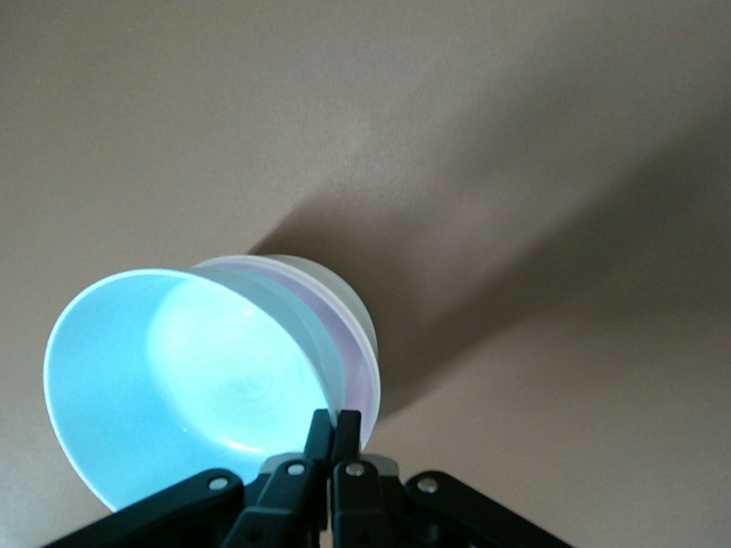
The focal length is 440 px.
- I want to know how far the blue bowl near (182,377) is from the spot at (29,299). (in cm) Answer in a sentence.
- I get 16.5cm.
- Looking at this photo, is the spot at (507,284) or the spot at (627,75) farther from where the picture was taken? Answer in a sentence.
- I think the spot at (507,284).
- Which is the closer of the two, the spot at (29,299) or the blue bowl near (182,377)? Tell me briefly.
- The blue bowl near (182,377).
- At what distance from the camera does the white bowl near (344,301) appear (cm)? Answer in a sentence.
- That's 20.7cm.
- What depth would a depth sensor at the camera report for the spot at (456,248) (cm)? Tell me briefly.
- Maybe 22.0cm.
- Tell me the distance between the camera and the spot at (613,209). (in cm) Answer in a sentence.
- I'd say 19.9cm.
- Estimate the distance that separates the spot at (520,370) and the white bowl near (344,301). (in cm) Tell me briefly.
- Somewhere around 10.1cm.
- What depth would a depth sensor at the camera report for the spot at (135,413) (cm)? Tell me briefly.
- Maybe 19.4cm.
